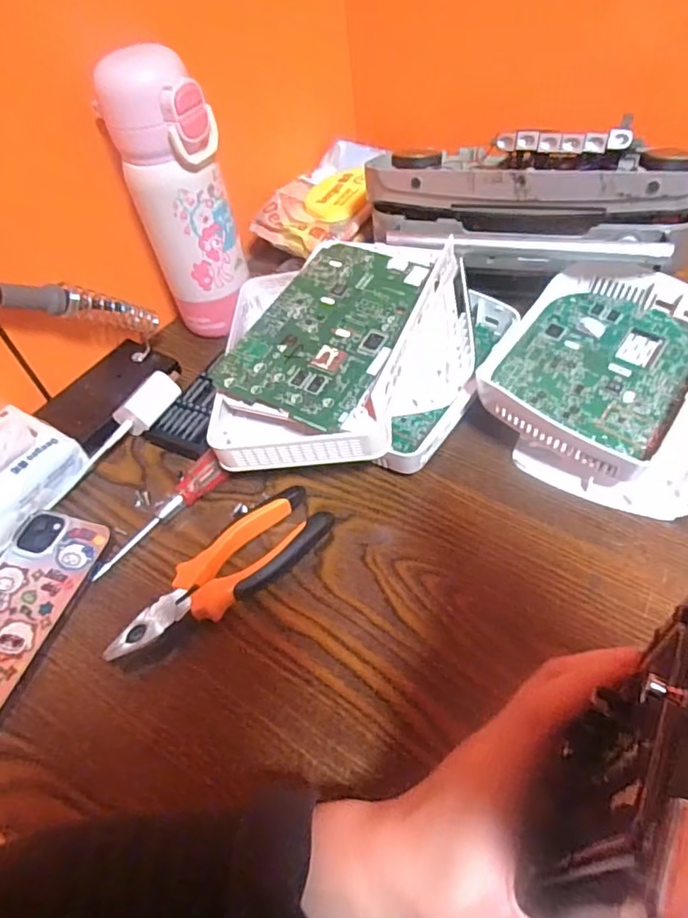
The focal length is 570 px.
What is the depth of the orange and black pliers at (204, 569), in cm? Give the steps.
Edges: (117, 661), (313, 514)
Actual span across the line of sight ≈ 15.9 cm
Apparent span = √((313 − 117)² + (661 − 514)²) = 245 px
Depth = focal length × actual span ÷ apparent span = 570 × 15.9 ÷ 245 = 37.0 cm
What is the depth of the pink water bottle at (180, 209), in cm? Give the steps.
Edges: (116, 49), (227, 333)
Actual span across the line of sight ≈ 24.5 cm
Apparent span = √((227 − 116)² + (333 − 49)²) = 305 px
Depth = focal length × actual span ÷ apparent span = 570 × 24.5 ÷ 305 = 45.8 cm
